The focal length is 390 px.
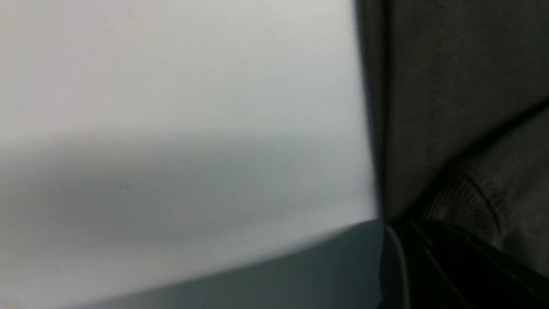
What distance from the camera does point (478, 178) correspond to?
0.124 metres

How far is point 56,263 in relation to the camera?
110 millimetres

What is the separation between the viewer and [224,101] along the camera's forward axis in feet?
0.360

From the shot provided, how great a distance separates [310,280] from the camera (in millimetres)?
130

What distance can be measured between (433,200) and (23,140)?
11.9 cm

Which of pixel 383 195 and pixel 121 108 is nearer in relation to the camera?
pixel 121 108

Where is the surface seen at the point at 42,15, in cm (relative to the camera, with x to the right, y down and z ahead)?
(-5.7, -3.5, 9.5)

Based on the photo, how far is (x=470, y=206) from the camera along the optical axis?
0.409 ft

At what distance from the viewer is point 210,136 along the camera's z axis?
111mm

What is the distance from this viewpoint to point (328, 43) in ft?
0.368

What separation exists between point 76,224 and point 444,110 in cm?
11.3

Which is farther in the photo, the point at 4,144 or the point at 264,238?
the point at 264,238

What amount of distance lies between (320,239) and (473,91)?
67 millimetres

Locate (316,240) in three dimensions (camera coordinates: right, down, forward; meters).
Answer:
(0.013, 0.027, 0.127)

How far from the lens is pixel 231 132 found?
0.112m

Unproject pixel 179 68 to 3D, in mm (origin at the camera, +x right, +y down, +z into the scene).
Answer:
(-26, -25, 105)

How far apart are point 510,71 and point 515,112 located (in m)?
0.013

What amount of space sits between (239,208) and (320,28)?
0.190ft

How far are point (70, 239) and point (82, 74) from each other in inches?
1.81

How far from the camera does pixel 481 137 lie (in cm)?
12.5

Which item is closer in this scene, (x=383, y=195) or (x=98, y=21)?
(x=98, y=21)
